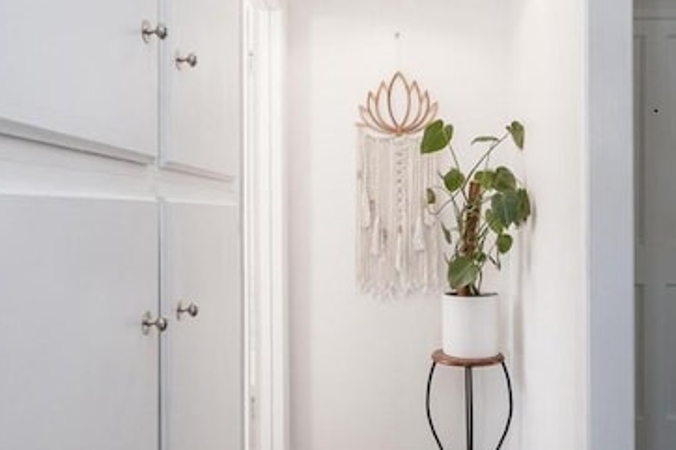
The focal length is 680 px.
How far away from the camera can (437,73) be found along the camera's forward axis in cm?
311

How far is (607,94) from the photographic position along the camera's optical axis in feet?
5.85

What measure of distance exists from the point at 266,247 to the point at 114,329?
1986 millimetres

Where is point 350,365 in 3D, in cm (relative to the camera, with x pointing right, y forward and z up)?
(6, 316, -65)

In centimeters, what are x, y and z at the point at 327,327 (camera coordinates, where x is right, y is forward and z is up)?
(-4, 316, -48)

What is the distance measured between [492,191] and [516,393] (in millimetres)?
894

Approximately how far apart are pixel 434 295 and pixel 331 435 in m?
0.80

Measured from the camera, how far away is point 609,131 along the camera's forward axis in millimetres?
1780

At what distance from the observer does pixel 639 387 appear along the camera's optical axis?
3.13 metres

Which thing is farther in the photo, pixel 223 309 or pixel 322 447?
pixel 322 447

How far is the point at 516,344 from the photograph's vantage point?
2934 millimetres

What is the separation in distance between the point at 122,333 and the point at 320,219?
217 cm

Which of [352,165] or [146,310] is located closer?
[146,310]

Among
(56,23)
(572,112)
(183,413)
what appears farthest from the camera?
(572,112)

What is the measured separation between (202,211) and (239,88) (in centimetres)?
50

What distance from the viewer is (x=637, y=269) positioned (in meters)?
3.13

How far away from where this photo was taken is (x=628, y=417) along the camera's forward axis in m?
1.78

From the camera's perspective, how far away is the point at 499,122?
122 inches

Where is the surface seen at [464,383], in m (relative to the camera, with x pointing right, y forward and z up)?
(0.59, 3.12, -0.73)

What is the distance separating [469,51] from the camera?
10.2 feet

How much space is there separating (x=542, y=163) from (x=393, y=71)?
1.00 m

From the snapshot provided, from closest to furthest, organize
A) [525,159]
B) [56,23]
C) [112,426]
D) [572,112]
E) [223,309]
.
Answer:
[56,23] < [112,426] < [223,309] < [572,112] < [525,159]

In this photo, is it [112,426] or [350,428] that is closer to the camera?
[112,426]
